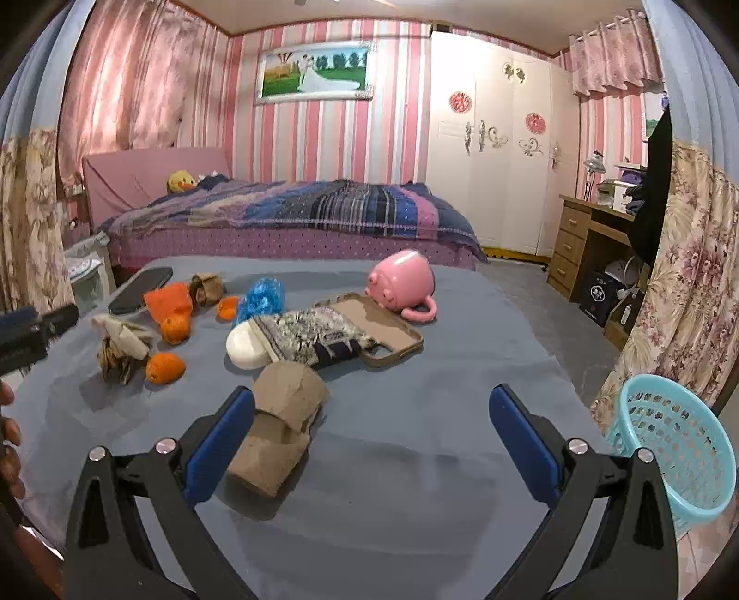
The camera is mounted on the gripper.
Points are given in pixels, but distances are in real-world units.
<question>Distance of the spot at pixel (155, 220) relative to the spot at pixel (443, 252)?</question>
<answer>~147.3 cm.</answer>
<question>Can you tell if the spot at pixel (464, 291) is closer to the camera than the spot at pixel (443, 252)? Write 1 for yes and 0 for no.</question>
<answer>1</answer>
<question>how far away is the spot at pixel (365, 114) from the camera in this shot</question>
<answer>~255.2 cm.</answer>
<question>the spot at pixel (155, 220) further than 200 cm from cam
Write 1 for yes and 0 for no.</question>
<answer>0</answer>
<question>How much farther than the spot at pixel (196, 163) is the spot at pixel (256, 153) from the camera?</question>
<answer>~55.2 cm.</answer>
